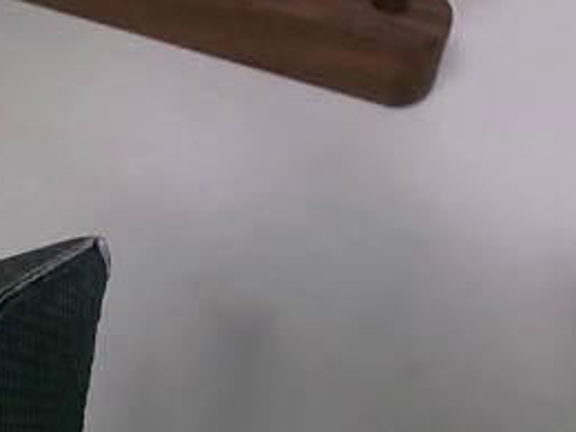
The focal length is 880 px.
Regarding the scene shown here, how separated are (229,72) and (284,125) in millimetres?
19

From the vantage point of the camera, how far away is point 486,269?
16.3 cm

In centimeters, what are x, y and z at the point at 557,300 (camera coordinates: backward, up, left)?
(-15.9, -1.5, -5.0)

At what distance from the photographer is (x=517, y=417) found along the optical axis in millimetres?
144

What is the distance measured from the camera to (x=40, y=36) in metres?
0.196

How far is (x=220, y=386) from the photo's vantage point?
0.143 metres

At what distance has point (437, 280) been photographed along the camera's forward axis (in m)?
0.160

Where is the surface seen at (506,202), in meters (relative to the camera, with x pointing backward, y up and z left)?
(-0.174, 0.003, -0.044)

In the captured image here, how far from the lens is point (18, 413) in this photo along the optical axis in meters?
0.078

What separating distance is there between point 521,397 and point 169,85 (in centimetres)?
9.7

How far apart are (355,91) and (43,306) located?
117mm

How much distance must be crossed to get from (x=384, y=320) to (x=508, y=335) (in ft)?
0.073

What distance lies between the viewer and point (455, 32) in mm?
211

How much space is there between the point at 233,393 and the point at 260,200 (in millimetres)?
42

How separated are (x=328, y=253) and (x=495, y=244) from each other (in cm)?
3.2

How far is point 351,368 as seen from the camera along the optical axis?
0.148 metres

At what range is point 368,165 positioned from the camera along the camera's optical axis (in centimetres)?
17.9

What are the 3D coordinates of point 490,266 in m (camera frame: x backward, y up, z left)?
(-0.163, -0.010, -0.038)
